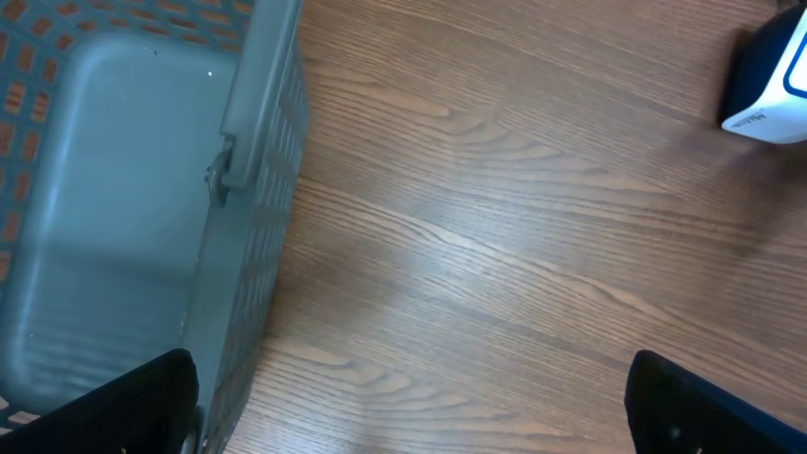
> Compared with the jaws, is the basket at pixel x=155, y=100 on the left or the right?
left
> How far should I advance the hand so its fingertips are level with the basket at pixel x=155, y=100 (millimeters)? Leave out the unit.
348
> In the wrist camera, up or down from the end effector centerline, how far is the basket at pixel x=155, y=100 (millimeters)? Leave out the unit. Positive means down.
-9
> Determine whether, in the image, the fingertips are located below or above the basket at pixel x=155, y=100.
below
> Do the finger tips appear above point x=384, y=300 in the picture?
no
